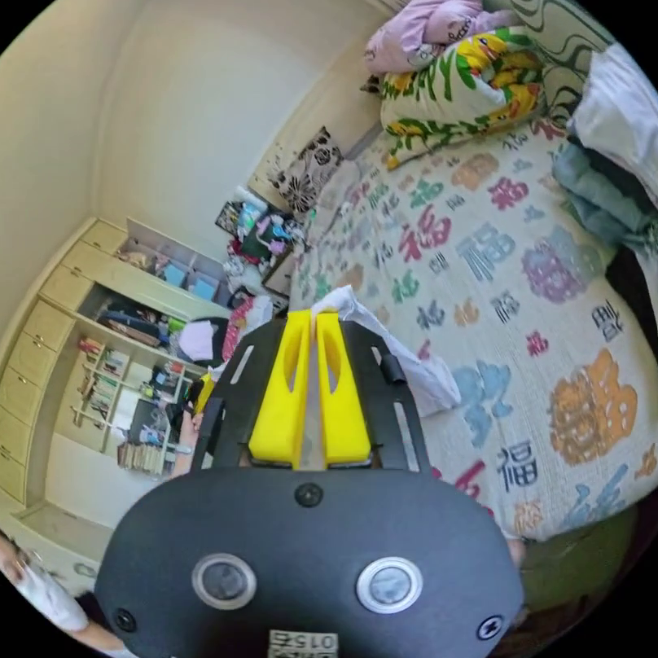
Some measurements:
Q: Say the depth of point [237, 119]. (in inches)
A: 44.0 inches
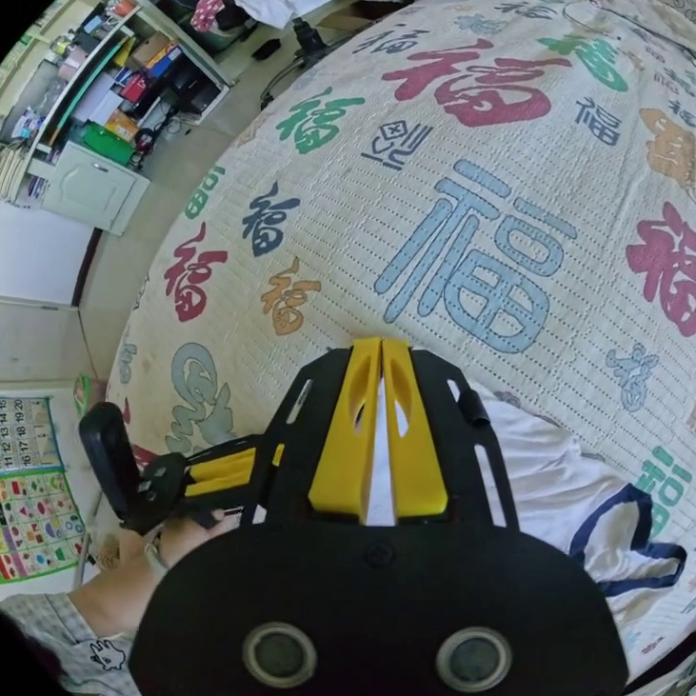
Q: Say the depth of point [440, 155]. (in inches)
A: 6.9 inches
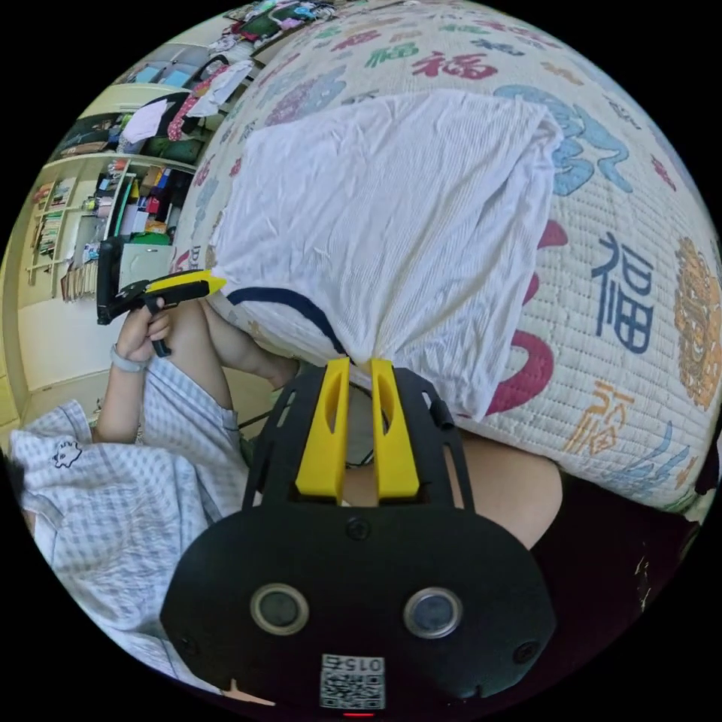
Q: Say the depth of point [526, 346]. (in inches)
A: 4.1 inches
